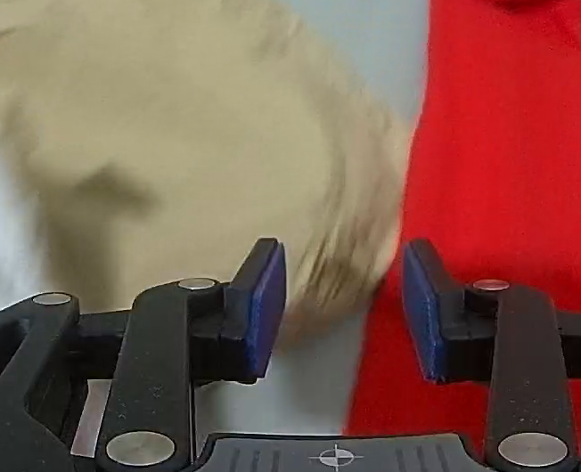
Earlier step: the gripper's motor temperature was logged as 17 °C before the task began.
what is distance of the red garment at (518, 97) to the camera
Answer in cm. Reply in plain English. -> From where the picture was taken, the red garment at (518, 97) is about 36.1 cm away.
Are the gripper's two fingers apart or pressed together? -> Apart
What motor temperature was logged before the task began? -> 17 °C
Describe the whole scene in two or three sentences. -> A dark two-fingered gripper with bluish inner pads is seen from above, over a pale surface. A wrinkled, blurry tan cloth lies on the left, and a bright red cloth lies on the right.
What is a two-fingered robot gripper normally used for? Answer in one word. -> Grasping
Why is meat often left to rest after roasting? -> Resting helps the meat keep more of its juices when it is cut.
